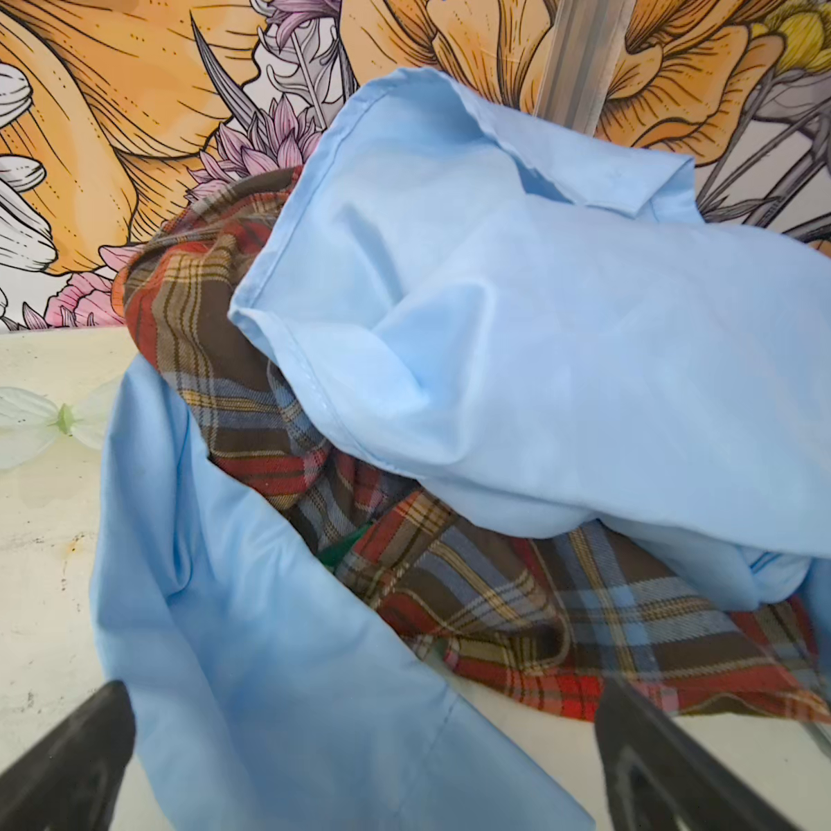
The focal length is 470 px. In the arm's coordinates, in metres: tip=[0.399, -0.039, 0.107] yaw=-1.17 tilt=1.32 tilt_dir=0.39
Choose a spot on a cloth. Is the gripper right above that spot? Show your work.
Cloth: pixel (300, 728)
Spot straight below the gripper: (346, 814)
Offset right in the picture ~ -0.017 m
Offset up in the picture ~ 0.024 m
Picture right, in the arm's axes = (cos(yaw), sin(yaw)) = (cos(-1.17), sin(-1.17)) = (0.390, -0.921)
Picture up, in the arm's axes = (-sin(yaw), cos(yaw)) = (0.921, 0.390)
Move = offset right * picture right + offset up * picture up = -0.017 * (0.390, -0.921) + 0.024 * (0.921, 0.390) = (0.015, 0.025) m
New position = tip + move = (0.399, -0.039) + (0.015, 0.025) = (0.414, -0.014) m
Length of the move = sqrt(0.015**2 + 0.025**2) = 0.029 m
Lined up (within 0.02 m)? 0.029 >= 0.02, so no
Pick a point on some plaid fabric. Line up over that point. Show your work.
Plaid fabric: pixel (540, 615)
Spot straight below the gripper: (346, 814)
Offset right in the picture ~ 0.071 m
Offset up in the picture ~ 0.051 m
Picture right, in the arm's axes = (cos(yaw), sin(yaw)) = (cos(-1.17), sin(-1.17)) = (0.390, -0.921)
Picture up, in the arm's axes = (-sin(yaw), cos(yaw)) = (0.921, 0.390)
Move = offset right * picture right + offset up * picture up = 0.071 * (0.390, -0.921) + 0.051 * (0.921, 0.390) = (0.075, -0.046) m
New position = tip + move = (0.399, -0.039) + (0.075, -0.046) = (0.474, -0.085) m
Length of the move = sqrt(0.075**2 + (-0.046)**2) = 0.088 m
Lined up already (within 0.02 m)? 0.088 >= 0.02, so no
